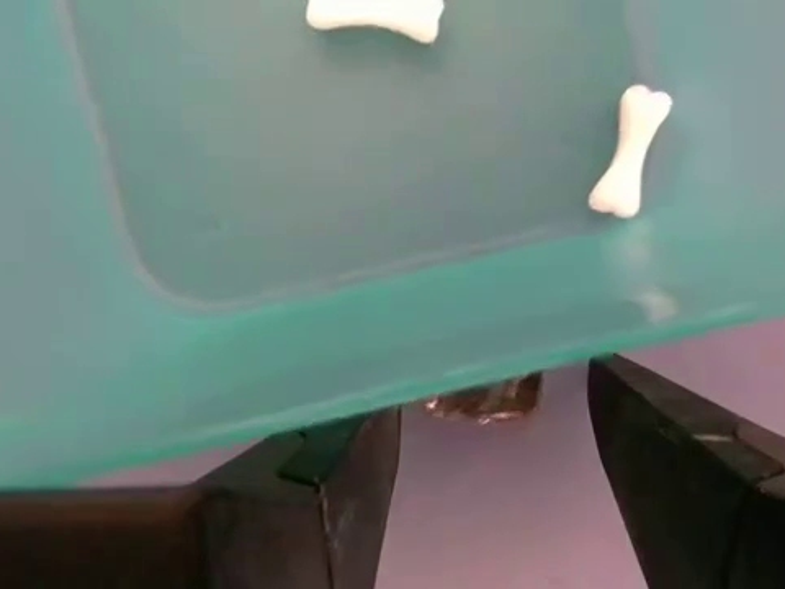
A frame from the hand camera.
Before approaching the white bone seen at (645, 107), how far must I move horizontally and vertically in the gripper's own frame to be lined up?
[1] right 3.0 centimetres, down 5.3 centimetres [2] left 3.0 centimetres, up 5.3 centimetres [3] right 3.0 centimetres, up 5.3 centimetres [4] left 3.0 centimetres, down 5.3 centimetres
3
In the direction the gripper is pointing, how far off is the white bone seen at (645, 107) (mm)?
16 millimetres
